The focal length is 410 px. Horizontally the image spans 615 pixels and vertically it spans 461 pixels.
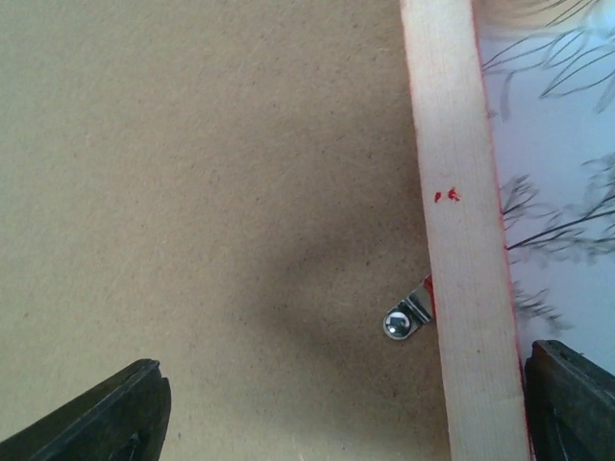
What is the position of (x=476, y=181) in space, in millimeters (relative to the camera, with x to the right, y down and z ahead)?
(36, -10, 86)

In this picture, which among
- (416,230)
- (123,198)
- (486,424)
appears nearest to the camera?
(486,424)

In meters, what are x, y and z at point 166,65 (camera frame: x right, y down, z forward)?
(-0.053, -0.062, 0.156)

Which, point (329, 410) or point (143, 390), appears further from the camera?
point (329, 410)

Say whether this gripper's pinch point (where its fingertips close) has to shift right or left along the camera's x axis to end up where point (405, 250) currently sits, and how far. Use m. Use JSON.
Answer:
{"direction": "right", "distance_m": 0.022}

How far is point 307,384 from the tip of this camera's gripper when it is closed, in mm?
32

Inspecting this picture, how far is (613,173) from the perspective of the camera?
0.298 feet

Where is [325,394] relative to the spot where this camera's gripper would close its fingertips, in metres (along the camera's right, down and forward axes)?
(0.000, 0.014, 0.026)

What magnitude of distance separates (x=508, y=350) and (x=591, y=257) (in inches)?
1.25

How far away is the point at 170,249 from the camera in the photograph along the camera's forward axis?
150mm

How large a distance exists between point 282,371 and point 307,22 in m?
0.110

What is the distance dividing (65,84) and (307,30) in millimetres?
116

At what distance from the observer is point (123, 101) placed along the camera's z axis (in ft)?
0.541

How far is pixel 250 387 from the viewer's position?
0.435ft

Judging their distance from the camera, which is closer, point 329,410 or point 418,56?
point 418,56

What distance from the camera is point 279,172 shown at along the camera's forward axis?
0.132 meters

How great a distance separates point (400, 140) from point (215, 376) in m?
0.096

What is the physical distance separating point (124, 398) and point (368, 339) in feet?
0.214

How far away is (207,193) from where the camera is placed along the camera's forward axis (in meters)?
0.144

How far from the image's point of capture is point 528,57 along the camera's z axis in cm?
10.0

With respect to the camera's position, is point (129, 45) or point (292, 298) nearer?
point (292, 298)

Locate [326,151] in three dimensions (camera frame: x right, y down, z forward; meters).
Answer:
(0.006, -0.024, 0.125)

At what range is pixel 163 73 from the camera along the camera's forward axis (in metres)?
0.156

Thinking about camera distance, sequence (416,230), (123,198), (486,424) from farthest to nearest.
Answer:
1. (123,198)
2. (416,230)
3. (486,424)

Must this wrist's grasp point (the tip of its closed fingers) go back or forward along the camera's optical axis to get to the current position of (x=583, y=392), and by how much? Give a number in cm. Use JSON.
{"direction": "back", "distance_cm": 2.6}

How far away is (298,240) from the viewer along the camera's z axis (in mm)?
128
